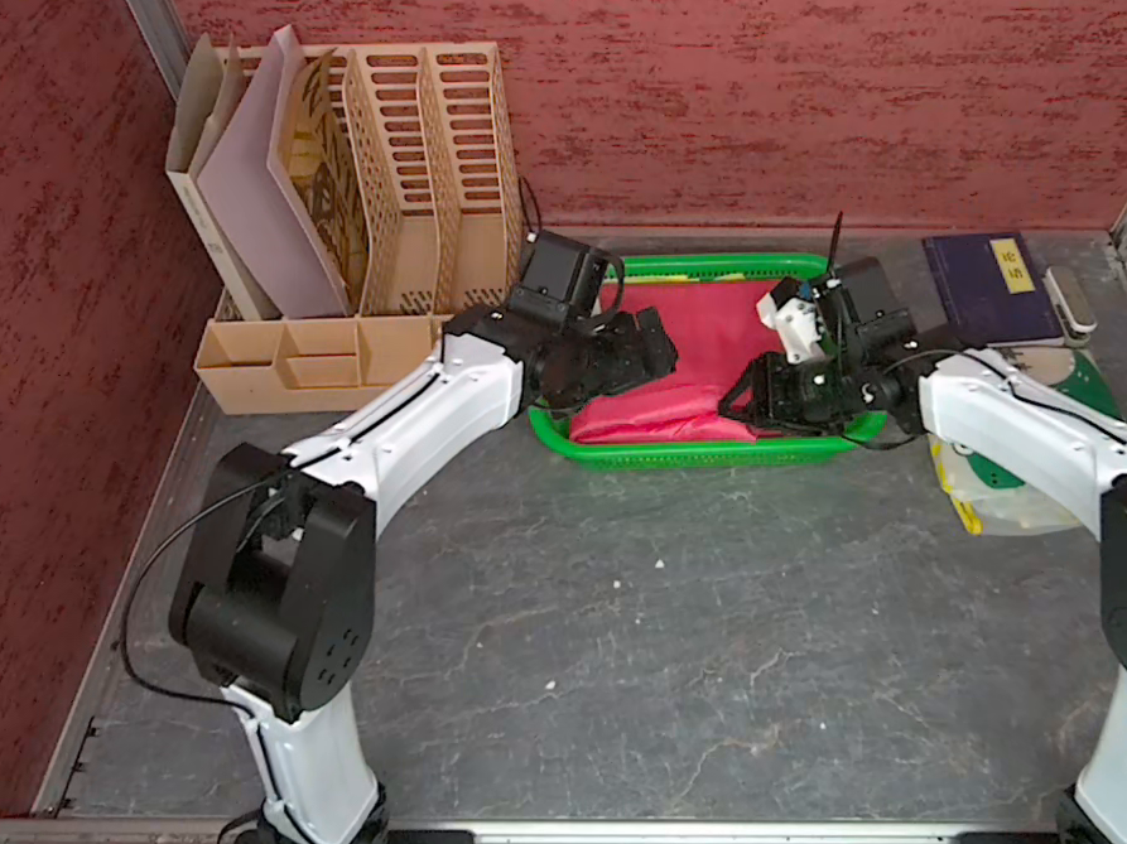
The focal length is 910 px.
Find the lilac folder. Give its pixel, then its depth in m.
(279, 263), 0.988 m
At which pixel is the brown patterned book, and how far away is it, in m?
(319, 157), 1.027 m
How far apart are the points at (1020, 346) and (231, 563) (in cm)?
89.7
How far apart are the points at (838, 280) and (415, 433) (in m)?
0.365
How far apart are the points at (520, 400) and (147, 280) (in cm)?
57.9
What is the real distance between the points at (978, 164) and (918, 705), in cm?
67.3
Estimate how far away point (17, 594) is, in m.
0.804
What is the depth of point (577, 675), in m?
0.866
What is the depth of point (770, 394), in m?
0.814
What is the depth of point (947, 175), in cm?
120.3
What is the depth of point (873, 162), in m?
1.184
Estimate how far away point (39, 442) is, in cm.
83.4
